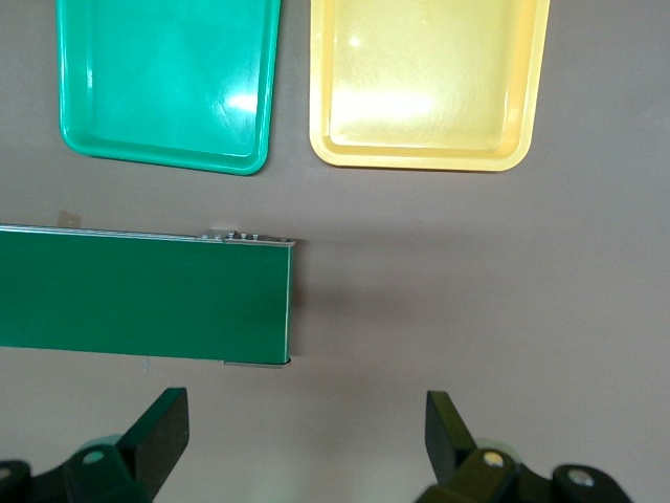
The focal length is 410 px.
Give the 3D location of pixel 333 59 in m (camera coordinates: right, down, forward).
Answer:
(-0.005, -0.233, 0.485)

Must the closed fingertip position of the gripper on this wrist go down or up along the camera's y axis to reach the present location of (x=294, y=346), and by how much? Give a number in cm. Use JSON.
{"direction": "down", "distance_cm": 7.1}

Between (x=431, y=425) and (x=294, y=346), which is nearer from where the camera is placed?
(x=431, y=425)

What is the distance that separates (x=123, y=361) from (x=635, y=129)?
75.2 cm

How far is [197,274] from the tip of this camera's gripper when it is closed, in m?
0.35

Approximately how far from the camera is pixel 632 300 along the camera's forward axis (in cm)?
54.8

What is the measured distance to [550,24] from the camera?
47.3 centimetres

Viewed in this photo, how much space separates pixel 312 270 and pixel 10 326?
378 millimetres

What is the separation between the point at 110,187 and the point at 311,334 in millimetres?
330

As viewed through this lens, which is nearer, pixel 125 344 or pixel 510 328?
pixel 125 344

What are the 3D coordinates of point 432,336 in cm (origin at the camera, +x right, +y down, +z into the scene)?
(13.3, 11.7, 56.4)

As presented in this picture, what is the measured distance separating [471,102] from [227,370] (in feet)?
1.60

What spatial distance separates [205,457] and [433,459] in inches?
23.06

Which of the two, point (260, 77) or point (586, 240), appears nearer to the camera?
point (260, 77)

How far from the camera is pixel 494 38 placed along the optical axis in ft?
1.57

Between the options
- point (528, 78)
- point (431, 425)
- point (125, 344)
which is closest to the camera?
point (431, 425)

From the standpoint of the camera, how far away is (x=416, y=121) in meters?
0.50

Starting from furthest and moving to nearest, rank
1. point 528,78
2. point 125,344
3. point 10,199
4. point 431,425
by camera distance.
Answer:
1. point 10,199
2. point 125,344
3. point 528,78
4. point 431,425

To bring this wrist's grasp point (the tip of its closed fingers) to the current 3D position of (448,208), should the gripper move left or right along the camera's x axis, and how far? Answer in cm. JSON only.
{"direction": "right", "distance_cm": 15.4}

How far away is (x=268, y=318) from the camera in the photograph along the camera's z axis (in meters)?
0.49

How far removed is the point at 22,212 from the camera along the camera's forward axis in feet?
1.75

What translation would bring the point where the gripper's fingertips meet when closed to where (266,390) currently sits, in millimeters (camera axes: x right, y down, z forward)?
(-93, 139, 423)

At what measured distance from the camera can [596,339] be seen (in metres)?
0.56

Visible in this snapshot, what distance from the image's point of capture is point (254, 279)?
480mm

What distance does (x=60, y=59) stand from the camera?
470mm

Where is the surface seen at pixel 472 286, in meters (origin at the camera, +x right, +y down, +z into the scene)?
(0.182, 0.045, 0.547)

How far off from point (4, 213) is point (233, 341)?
35.7cm
